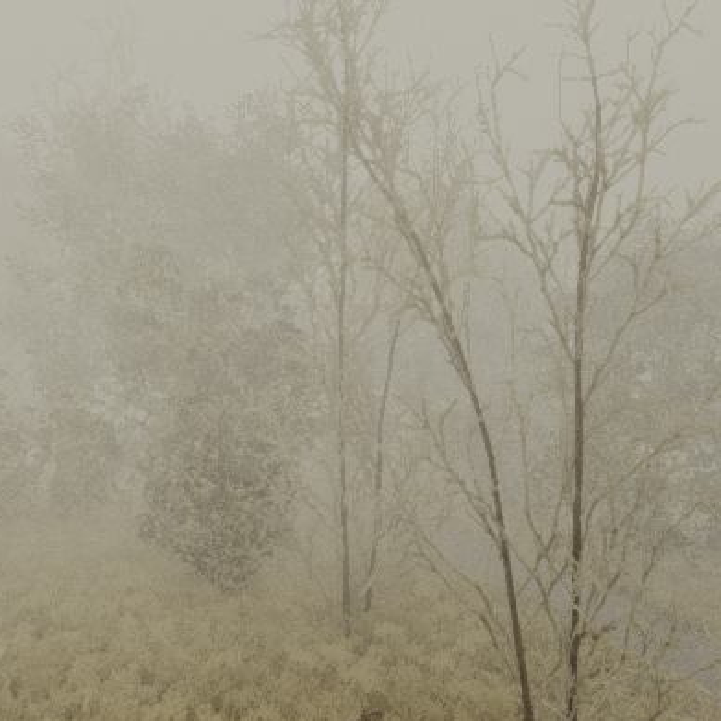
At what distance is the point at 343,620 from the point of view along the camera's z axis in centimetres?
1259

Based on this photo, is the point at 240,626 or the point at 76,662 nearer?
the point at 76,662

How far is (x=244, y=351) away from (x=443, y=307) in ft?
37.3

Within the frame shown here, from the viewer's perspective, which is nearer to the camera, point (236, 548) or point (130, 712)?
point (130, 712)

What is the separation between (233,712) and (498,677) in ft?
14.2

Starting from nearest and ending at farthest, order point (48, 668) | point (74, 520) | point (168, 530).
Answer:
1. point (48, 668)
2. point (168, 530)
3. point (74, 520)

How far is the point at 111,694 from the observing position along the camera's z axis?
9.39 m

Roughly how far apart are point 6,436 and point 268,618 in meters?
10.3

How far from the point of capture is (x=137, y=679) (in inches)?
377

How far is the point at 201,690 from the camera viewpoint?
370 inches

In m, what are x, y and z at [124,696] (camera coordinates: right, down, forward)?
(-3.45, 4.84, 9.35)

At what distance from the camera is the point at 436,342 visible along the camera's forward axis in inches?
1258

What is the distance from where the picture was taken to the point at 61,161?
59.4 ft

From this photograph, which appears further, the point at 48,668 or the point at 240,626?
the point at 240,626

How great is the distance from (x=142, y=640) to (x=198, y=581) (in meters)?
2.83

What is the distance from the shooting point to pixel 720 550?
874 inches

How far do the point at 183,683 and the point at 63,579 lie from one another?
6.35m

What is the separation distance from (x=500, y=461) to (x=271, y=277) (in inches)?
584

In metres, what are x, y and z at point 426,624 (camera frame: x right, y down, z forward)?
(1.37, 5.27, 12.69)

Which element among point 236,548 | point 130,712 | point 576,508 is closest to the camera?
point 576,508

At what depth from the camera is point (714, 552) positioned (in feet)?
68.0

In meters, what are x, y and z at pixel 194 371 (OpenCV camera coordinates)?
(-4.39, 0.20, 15.87)

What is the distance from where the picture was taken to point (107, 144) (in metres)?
17.5
